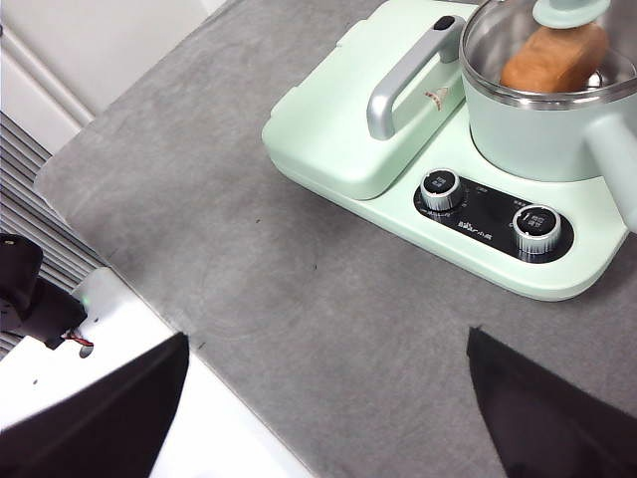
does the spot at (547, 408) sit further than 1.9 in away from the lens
Yep
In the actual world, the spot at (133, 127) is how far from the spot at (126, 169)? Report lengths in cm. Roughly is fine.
10 cm
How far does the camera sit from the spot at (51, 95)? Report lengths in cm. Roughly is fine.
134 cm
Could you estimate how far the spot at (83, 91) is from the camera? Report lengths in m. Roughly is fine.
1.38 m
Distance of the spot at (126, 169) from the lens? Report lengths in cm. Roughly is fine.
70 cm
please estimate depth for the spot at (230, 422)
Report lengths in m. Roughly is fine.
0.41 m
